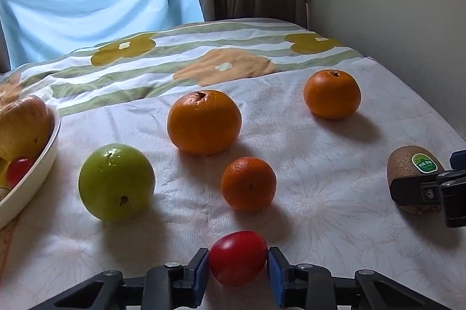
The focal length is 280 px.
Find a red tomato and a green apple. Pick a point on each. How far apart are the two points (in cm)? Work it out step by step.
Red tomato: pixel (237, 256), depth: about 13.3 cm
Green apple: pixel (116, 183), depth: about 16.3 cm
Gap across the image: about 8.4 cm
Depth gap = 16.3 - 13.3 = 3.0 cm
Straight-line distance = sqrt(gap across the image^2 + depth gap^2) = sqrt(8.4^2 + 3.0^2) = 8.9 cm
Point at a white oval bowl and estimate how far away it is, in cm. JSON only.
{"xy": [15, 200], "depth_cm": 17.1}
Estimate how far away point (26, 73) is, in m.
0.844
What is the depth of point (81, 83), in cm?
76.2
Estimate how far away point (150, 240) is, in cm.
17.7
